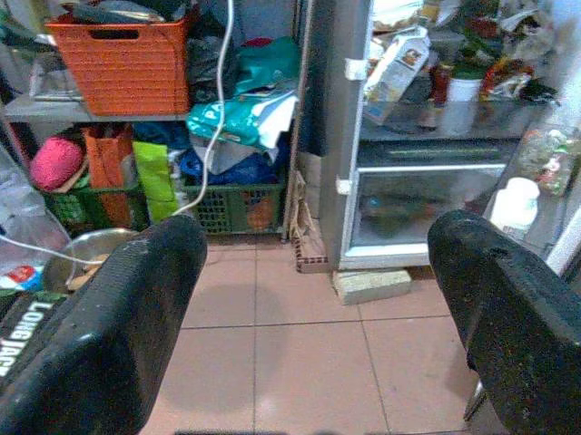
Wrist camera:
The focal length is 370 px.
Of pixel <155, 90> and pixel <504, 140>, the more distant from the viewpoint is pixel <504, 140>.
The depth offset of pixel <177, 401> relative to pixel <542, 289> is 71.8 cm.
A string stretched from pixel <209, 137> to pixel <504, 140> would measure 73.8 cm.
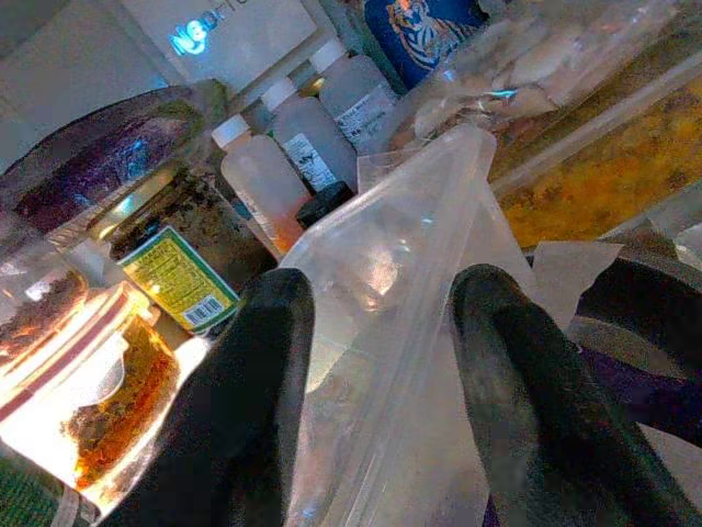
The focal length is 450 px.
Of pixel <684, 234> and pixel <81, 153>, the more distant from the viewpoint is pixel <81, 153>.
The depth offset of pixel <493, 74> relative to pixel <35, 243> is -3.9 cm.
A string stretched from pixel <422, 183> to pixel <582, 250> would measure 6.7 cm.
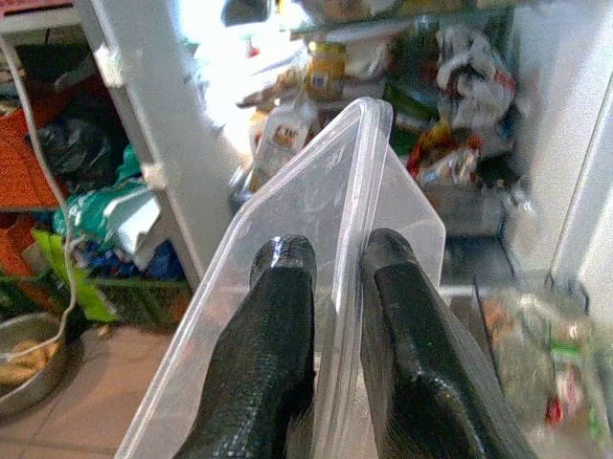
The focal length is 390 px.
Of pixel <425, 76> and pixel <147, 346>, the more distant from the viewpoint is pixel <147, 346>.
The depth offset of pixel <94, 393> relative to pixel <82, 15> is 51.2 cm.
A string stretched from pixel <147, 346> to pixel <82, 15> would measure 82.7 cm.
